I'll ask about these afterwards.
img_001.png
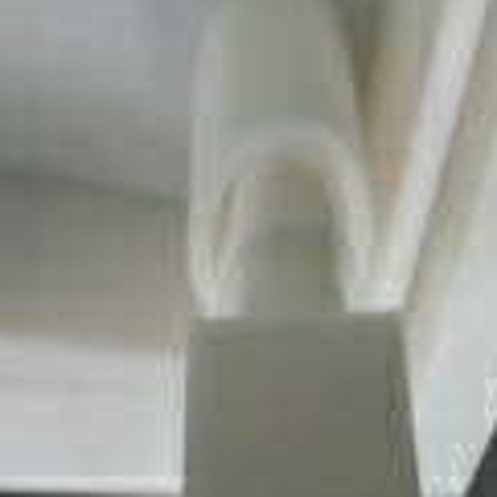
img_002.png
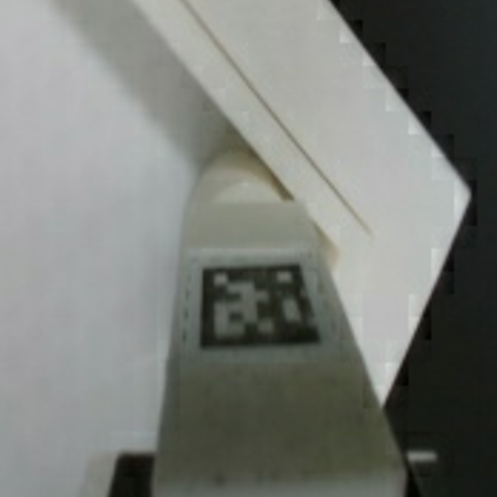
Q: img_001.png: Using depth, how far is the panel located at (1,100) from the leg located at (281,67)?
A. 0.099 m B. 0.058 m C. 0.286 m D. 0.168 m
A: B.
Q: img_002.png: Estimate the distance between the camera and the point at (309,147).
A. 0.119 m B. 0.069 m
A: A.
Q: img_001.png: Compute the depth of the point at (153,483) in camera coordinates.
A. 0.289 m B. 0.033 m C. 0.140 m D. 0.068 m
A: C.
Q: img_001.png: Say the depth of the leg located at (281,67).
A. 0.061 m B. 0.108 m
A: B.
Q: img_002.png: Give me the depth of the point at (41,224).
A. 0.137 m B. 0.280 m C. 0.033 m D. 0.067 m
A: A.
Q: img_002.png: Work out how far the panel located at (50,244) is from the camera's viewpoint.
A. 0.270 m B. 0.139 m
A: B.
